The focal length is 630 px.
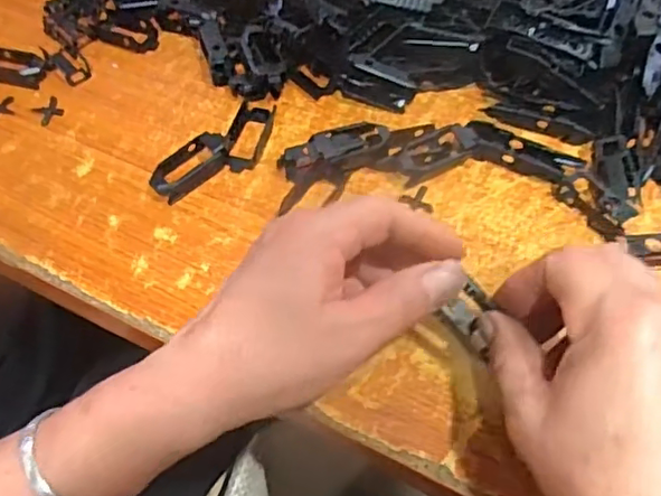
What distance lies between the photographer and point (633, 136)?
381 mm

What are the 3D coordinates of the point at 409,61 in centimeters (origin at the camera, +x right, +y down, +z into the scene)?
(4.8, -11.9, 41.3)

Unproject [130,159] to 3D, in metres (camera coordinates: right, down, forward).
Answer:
(-0.124, -0.054, 0.379)

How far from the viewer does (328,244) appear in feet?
0.841

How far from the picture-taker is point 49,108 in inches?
15.75

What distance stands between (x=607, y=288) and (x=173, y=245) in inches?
8.44

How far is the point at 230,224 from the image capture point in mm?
352

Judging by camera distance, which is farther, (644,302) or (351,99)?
(351,99)

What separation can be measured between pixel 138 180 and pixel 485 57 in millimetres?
228

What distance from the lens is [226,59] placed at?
411mm

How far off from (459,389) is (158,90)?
0.269 m

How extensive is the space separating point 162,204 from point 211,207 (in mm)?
29

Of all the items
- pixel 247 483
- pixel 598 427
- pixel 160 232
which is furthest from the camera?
pixel 247 483

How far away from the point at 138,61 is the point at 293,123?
4.95 inches

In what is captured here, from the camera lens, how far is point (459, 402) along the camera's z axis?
298mm

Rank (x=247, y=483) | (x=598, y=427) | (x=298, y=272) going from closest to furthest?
(x=598, y=427) → (x=298, y=272) → (x=247, y=483)

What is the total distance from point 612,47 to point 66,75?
344 millimetres

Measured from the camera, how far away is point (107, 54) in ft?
1.421

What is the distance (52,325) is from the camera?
534 mm

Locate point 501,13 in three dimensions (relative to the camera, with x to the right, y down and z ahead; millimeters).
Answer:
(103, -144, 409)

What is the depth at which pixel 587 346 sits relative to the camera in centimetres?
22.6

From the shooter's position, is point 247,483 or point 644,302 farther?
point 247,483
